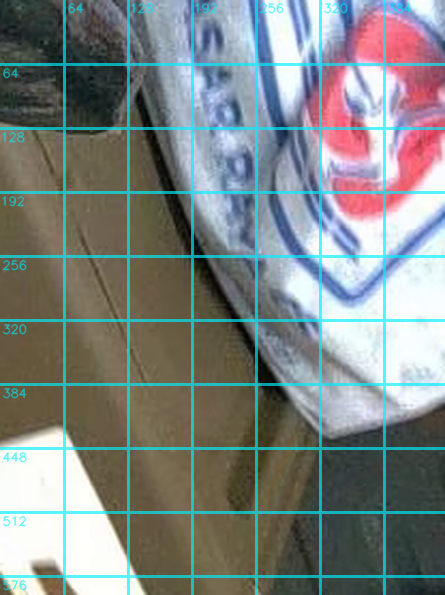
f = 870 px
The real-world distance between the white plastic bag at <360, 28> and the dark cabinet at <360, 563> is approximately 681 millimetres.
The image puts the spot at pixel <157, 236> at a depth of 372 millimetres.
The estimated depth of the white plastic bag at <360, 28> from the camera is 329 millimetres.
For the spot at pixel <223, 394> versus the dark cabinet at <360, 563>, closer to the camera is the spot at pixel <223, 394>.
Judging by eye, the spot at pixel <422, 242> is 367 millimetres from the camera.
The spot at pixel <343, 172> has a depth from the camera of 333 millimetres.
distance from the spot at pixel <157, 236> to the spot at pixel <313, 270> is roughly 68 millimetres
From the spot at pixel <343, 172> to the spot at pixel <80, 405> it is 131 millimetres.
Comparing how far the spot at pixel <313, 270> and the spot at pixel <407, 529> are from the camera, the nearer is the spot at pixel <313, 270>.
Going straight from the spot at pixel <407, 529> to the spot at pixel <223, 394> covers 523 millimetres.
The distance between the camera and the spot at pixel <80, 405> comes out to 298 millimetres.
